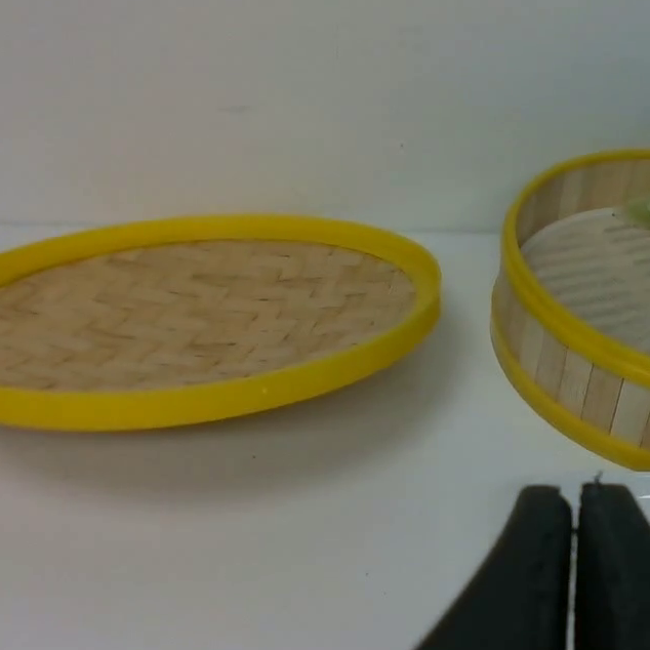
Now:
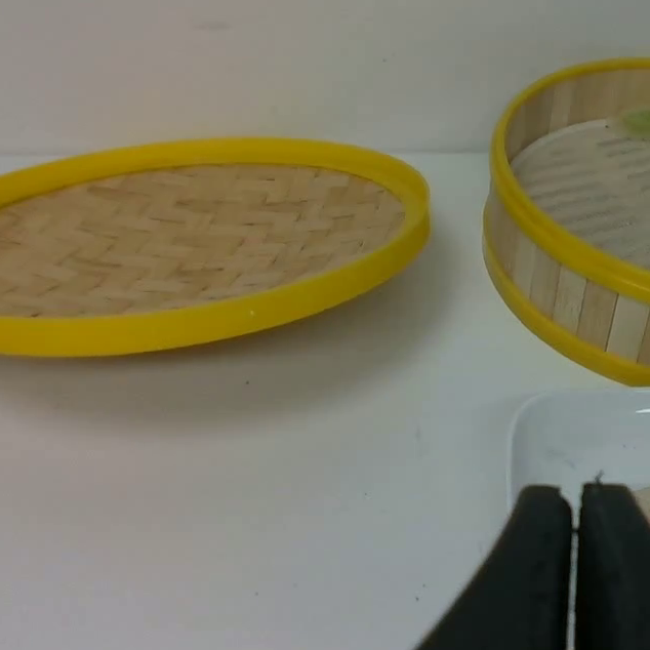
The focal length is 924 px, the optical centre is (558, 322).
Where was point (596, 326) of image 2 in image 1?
[600, 410]
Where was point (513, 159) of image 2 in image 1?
[523, 244]
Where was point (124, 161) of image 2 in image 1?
[144, 235]
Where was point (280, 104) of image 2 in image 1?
[298, 183]
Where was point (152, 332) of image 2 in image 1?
[166, 407]
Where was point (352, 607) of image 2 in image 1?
out of view
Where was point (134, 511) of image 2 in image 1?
[136, 585]
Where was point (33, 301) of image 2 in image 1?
[48, 372]
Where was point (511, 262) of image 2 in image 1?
[518, 344]
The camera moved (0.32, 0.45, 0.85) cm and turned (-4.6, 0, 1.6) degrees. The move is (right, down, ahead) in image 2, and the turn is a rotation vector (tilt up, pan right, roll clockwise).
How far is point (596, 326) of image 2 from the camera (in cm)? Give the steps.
In image 1: (600, 410)
Lens distortion: small
Without the rotation = (600, 410) rotated by (4.6, 0, -1.6) degrees = (601, 334)
Disparity in y = 334 − 326 = 8 px, too small to triangulate
Depth ≈ 49.5 cm
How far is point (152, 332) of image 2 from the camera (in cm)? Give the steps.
In image 1: (166, 407)
Lens distortion: small
Without the rotation = (166, 407) rotated by (4.6, 0, -1.6) degrees = (169, 343)
Disparity in x = 169 − 152 = 17 px
Pixels from centre = 169 − 558 = -389 px
Depth = (focal length × move right − pixels from centre × move ahead) ÷ disparity = (924 × 0.32 − (-389) × 0.85) ÷ 17 = (295.68 − (-330.65)) ÷ 17 = 626.33 ÷ 17 = 36.8 cm
